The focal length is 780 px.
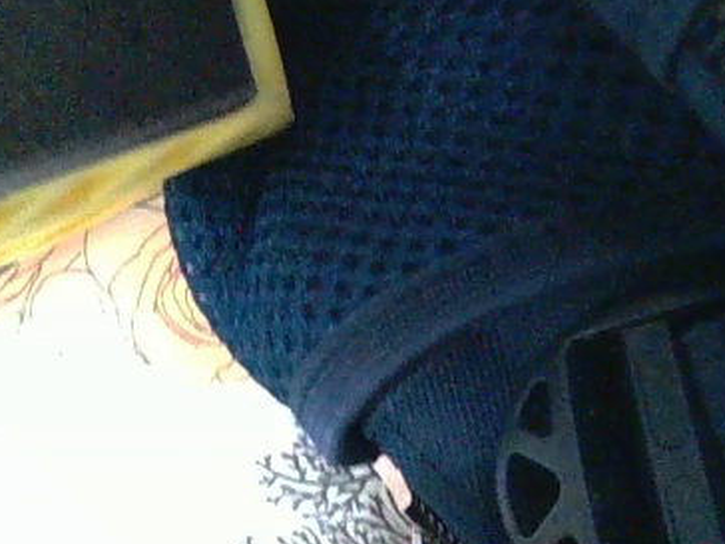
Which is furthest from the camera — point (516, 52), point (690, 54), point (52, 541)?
point (52, 541)

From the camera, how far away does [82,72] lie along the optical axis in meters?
0.05

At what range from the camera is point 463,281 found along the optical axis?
0.255 feet

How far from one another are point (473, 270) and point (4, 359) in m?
0.07

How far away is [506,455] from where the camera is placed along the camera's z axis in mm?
77

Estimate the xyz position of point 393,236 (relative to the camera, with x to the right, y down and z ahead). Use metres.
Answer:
(0.003, -0.004, 0.081)

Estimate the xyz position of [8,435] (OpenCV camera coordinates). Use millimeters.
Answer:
(-49, 23, 110)

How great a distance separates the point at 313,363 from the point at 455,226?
0.02 m

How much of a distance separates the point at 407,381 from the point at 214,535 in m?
0.04

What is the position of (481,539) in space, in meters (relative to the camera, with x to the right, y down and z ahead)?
(0.013, 0.029, 0.082)

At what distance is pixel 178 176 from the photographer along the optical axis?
9.0 cm

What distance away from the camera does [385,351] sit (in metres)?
0.08

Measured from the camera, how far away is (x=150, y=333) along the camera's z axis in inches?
4.41

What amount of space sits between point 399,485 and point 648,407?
42 millimetres

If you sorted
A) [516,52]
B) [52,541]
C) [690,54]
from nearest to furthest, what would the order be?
[690,54], [516,52], [52,541]

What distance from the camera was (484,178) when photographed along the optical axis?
0.259 feet

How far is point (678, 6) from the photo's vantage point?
0.06m

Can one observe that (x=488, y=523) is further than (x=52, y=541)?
No

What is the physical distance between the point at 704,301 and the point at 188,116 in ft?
0.15

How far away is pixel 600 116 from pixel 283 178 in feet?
0.12

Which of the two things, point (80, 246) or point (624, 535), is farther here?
point (80, 246)

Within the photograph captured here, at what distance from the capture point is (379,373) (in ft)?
0.27

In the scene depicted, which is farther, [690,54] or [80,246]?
[80,246]
